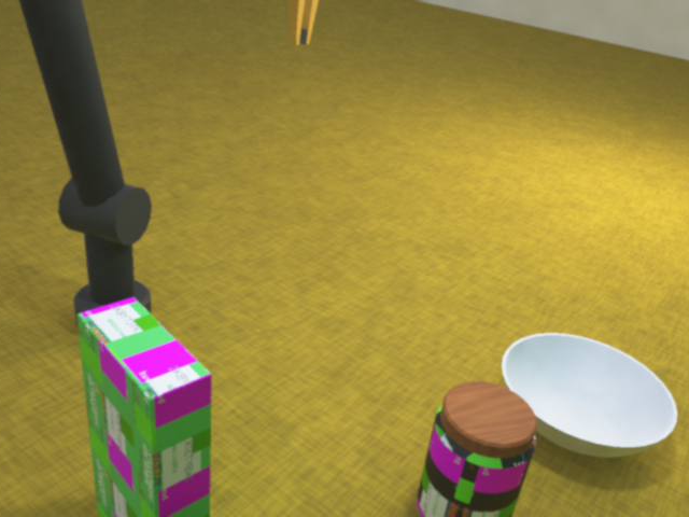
Estimate the distance between the camera and the box located at (144, 415). In millimetres, please. Reply in plain English. About 374 mm.
Distance of the bowl located at (589, 394) from the lens? In millimetres, please. Reply in plain English. Around 700 mm.
How far into the scene is the spot at (585, 339), counting from the camera? In millimetres, please. Reply in plain English. I'd say 715 mm.
How much distance separates the camera from the jar located at (477, 452)? In millimetres, please. Reply in plain English. Roughly 471 mm from the viewpoint.
The spot at (72, 240) is it farther from camera than the spot at (296, 180)? Write 1 for yes and 0 for no. 0
